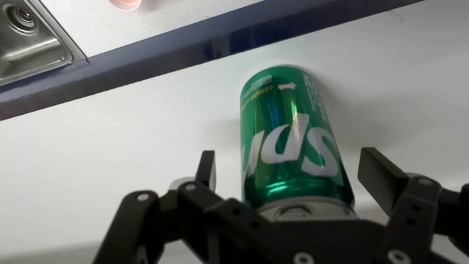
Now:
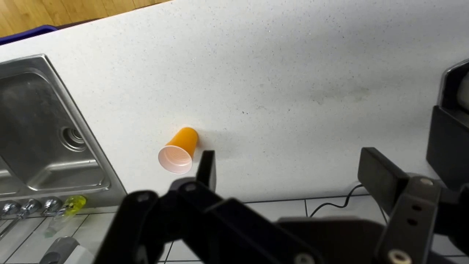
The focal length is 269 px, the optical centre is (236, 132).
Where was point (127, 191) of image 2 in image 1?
[92, 62]
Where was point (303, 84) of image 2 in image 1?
out of view
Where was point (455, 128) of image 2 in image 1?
out of view
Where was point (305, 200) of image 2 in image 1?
hidden
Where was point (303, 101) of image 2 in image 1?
out of view
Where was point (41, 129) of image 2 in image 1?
out of view
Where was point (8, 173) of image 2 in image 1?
out of view
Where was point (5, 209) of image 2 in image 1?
out of view
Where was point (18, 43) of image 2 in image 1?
out of view
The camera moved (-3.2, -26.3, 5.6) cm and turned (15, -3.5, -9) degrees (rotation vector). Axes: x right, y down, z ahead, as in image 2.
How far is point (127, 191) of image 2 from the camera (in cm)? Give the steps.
Same point in image 1: (92, 62)
Lens distortion: small
Corrected for the turn = (92, 62) rotated by (-15, 3.5, 9) degrees = (124, 116)
Parallax in y = 116 − 191 = -75 px
Pixels from centre = 116 − 132 = -16 px
Depth = (focal length × move down − pixels from centre × move ahead) / parallax = (269 × (-26.3) − (-16) × 5.6) / (-75) = (-7074.7 − (-89.6)) / (-75) = -6985.1 / (-75) = 93.1 cm
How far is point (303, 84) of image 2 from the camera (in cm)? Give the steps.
Same point in image 1: out of view, so can't triangulate
Depth by eye ≈ 63.7 cm
